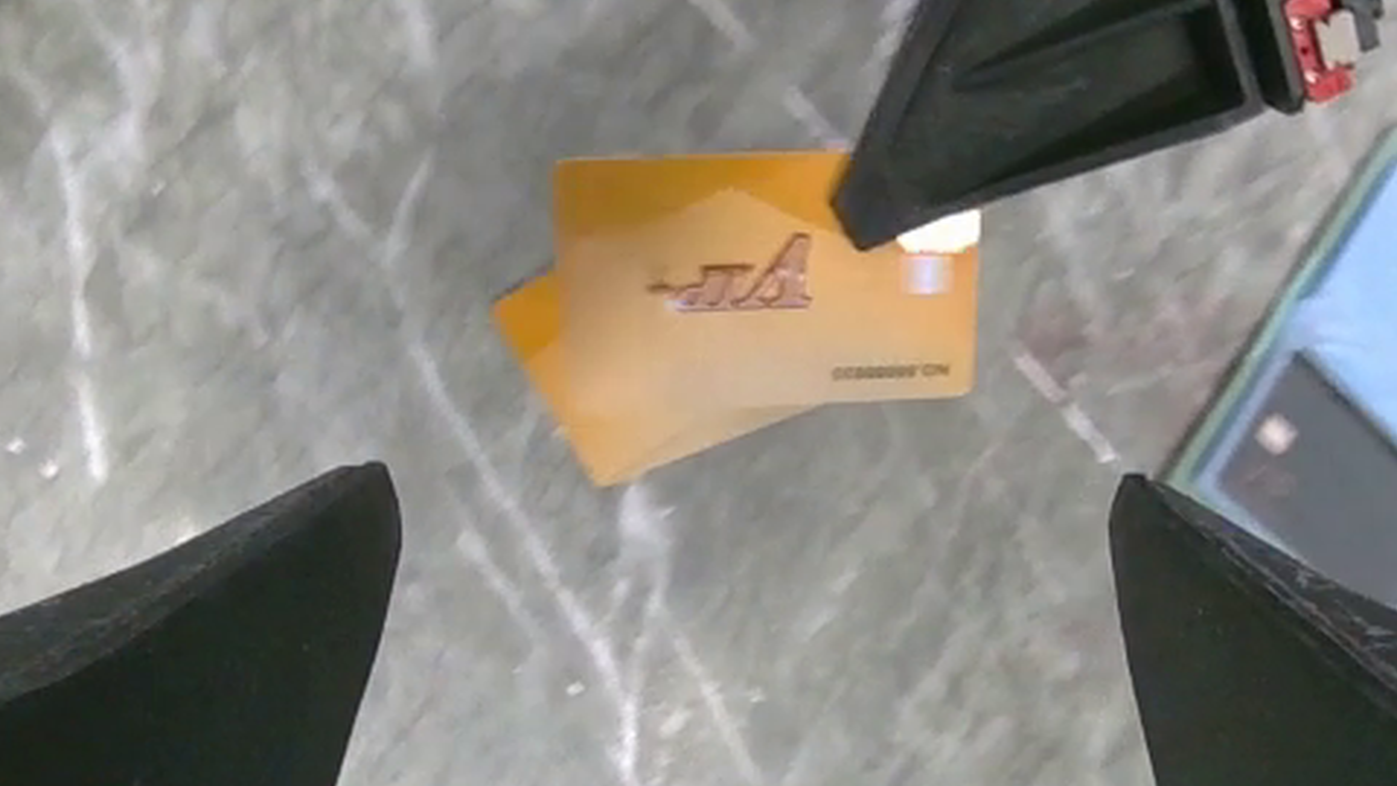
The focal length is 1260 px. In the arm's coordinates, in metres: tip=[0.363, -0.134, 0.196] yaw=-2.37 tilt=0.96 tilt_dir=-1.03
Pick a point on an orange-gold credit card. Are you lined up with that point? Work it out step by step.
Orange-gold credit card: at (635, 441)
Spot straight below the gripper: (552, 441)
Error right in the picture ≈ 0.023 m
Error up in the picture ≈ 0.000 m
Picture right, in the arm's axes = (cos(yaw), sin(yaw)) = (cos(-2.37), sin(-2.37)) = (-0.717, -0.697)
Picture up, in the arm's axes = (-sin(yaw), cos(yaw)) = (0.697, -0.717)
Move = error right × picture right + error up × picture up = 0.023 × (-0.717, -0.697) + 0.000 × (0.697, -0.717) = (-0.016, -0.016) m
Goal = tip + move = (0.363, -0.134) + (-0.016, -0.016) = (0.347, -0.150) m
Distance to move = √((-0.016)² + (-0.016)²) = 0.023 m
Lined up (within 0.02 m)? 0.023 ≥ 0.02, so no
